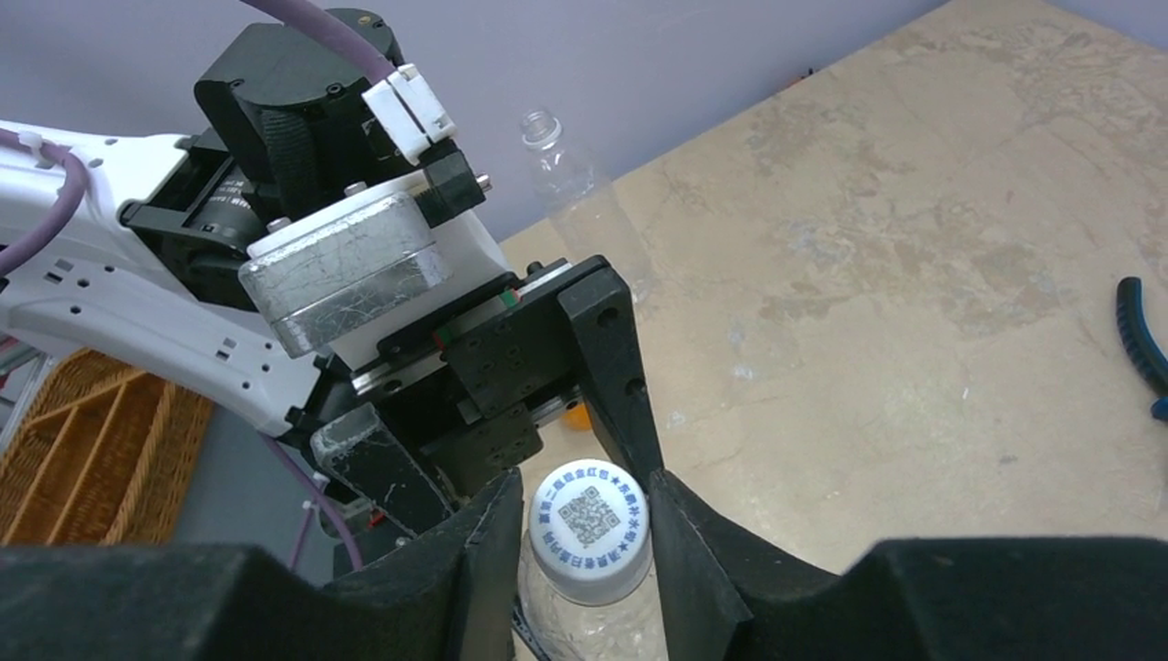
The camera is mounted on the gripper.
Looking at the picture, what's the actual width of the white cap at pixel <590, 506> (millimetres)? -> approximately 26mm
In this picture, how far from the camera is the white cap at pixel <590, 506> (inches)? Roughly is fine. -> approximately 5in
